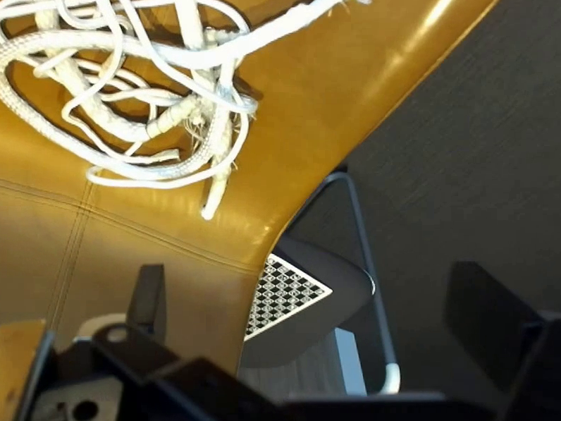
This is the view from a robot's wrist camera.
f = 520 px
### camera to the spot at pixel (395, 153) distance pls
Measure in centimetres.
About 153.0 cm.

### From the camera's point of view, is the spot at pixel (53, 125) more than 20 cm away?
Yep.

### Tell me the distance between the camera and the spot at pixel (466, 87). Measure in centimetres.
About 140.3 cm.

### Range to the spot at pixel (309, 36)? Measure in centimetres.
About 42.3 cm.

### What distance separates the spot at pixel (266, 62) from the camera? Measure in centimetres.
About 43.5 cm.

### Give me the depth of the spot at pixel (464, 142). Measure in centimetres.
About 152.1 cm.

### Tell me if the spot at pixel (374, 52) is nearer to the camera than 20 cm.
Nope.

